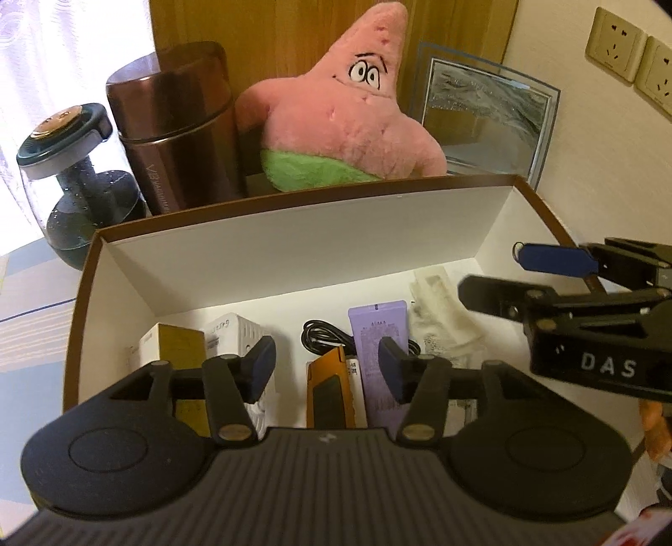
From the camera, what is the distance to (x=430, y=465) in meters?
0.050

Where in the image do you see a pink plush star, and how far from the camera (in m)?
(349,122), 0.257 m

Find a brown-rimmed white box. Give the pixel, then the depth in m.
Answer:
(294, 252), 0.240 m

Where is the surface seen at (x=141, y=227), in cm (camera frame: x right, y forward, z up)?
(-12.5, 18.2, 2.7)

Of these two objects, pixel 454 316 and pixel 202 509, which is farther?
pixel 454 316

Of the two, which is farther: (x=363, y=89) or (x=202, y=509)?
(x=363, y=89)

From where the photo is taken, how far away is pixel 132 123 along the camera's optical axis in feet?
0.634

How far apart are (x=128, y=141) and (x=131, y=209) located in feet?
0.264

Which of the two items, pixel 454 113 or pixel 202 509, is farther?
pixel 454 113

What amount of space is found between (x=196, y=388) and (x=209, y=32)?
0.320 meters

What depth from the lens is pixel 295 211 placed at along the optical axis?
206 mm

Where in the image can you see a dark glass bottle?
[72,177]

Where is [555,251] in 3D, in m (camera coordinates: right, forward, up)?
(0.136, 0.152, 0.010)

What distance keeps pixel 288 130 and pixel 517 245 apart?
239 mm

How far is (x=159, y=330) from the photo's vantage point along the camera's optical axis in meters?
0.167

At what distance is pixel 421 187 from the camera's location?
0.720ft

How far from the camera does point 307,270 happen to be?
0.262 m

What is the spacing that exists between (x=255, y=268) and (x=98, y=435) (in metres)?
0.198

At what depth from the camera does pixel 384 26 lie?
0.249 m

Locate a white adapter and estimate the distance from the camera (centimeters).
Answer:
(235, 336), 19.7 centimeters

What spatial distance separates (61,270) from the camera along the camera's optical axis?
277 millimetres

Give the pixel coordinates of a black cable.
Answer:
(324,336)

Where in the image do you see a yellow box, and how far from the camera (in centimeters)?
[177,349], 17.1 centimeters
